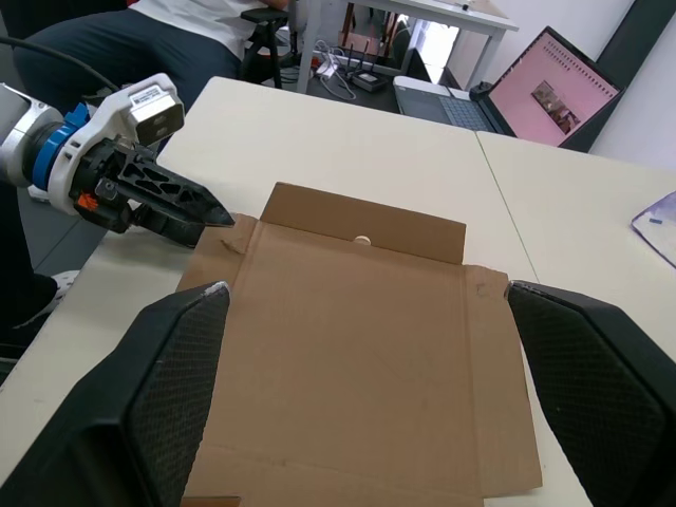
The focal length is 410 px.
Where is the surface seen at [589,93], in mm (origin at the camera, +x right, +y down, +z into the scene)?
(554, -355, 897)

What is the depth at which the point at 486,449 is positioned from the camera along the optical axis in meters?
0.26

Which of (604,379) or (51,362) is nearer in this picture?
(604,379)

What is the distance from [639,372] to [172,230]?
327mm

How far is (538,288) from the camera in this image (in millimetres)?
91

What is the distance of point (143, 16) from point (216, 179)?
1123 millimetres

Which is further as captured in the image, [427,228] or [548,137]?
[548,137]

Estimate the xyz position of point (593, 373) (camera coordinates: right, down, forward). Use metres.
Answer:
(0.043, 0.020, 0.069)

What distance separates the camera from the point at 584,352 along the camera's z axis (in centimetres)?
7.2

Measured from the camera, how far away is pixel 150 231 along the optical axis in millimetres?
345

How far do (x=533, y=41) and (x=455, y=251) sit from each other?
3.210 ft

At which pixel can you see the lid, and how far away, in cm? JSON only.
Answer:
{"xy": [359, 348], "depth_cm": 29.9}

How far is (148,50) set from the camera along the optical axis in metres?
1.20

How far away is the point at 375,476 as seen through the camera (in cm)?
23.6

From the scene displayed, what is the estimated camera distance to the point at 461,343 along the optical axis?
0.32m

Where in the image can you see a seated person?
[117, 41]

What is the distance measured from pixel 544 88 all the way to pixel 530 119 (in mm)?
85

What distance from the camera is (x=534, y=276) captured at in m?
0.41

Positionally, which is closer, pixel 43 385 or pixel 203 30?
pixel 43 385
